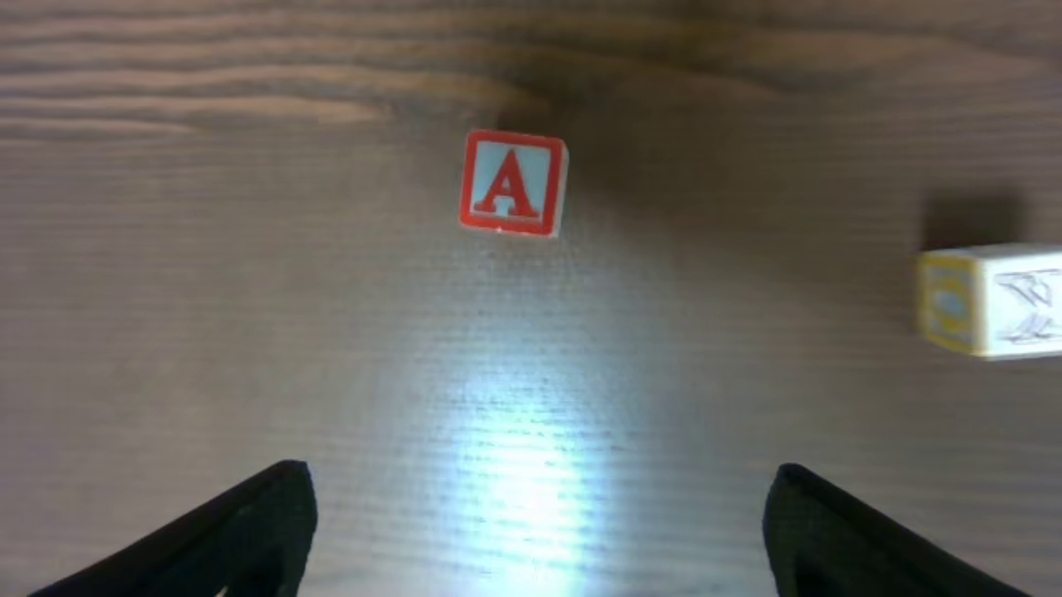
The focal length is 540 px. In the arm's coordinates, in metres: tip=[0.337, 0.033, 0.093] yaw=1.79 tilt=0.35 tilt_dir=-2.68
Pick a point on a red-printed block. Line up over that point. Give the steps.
Red-printed block: at (515, 163)
Where the gripper would land: (557, 356)
Offset right in the picture ≈ -0.012 m
Offset up in the picture ≈ 0.066 m
Picture right, in the arm's axes = (cos(yaw), sin(yaw)) = (cos(1.79), sin(1.79)) = (-0.217, 0.976)
Picture up, in the arm's axes = (-sin(yaw), cos(yaw)) = (-0.976, -0.217)
Move = offset right × picture right + offset up × picture up = -0.012 × (-0.217, 0.976) + 0.066 × (-0.976, -0.217) = (-0.062, -0.026) m
Target = tip + move = (0.337, 0.033) + (-0.062, -0.026) = (0.275, 0.007) m
Distance to move = √((-0.062)² + (-0.026)²) = 0.067 m
Lined up to begin with (within 0.02 m)? 0.067 ≥ 0.02, so no
